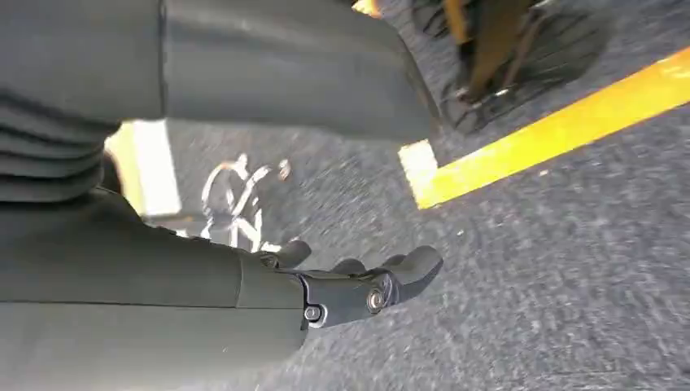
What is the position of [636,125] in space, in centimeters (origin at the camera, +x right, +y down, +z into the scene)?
(41.9, -10.4, 50.1)

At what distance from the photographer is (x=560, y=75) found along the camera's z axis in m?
0.557

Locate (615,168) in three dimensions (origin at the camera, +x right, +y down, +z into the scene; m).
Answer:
(0.401, -0.044, 0.518)

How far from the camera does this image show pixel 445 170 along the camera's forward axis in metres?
0.705

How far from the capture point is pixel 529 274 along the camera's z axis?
0.609 meters

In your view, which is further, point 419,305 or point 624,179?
point 419,305

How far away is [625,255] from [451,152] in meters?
0.323

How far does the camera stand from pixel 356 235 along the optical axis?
34.40 inches

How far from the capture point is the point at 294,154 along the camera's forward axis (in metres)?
1.016

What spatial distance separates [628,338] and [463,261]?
0.270m

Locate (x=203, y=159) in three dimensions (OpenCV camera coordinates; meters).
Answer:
(-0.536, -0.147, 1.329)

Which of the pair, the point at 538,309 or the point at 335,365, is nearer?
the point at 538,309

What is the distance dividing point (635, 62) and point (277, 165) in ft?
2.782

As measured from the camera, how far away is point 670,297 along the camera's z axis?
0.485m

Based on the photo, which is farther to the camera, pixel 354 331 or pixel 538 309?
pixel 354 331

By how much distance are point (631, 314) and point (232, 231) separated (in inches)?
39.95

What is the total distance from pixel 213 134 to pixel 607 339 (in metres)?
1.244

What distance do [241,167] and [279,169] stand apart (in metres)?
0.189

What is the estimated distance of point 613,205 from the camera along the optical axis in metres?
0.522

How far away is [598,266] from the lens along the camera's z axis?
1.770 ft

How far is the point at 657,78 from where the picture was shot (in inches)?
19.25
